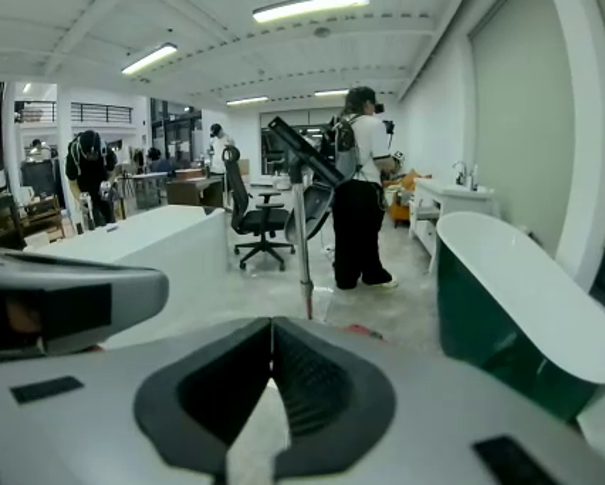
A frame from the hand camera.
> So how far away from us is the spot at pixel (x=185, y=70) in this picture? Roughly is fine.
Roughly 2.74 m.
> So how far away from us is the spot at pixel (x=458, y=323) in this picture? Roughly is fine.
Roughly 0.96 m.
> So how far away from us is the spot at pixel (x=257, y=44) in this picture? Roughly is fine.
Roughly 2.27 m.
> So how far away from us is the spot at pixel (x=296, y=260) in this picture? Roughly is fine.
Roughly 2.17 m.
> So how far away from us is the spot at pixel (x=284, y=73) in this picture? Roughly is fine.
Roughly 3.75 m.
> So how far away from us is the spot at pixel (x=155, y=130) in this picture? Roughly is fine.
Roughly 4.00 m.
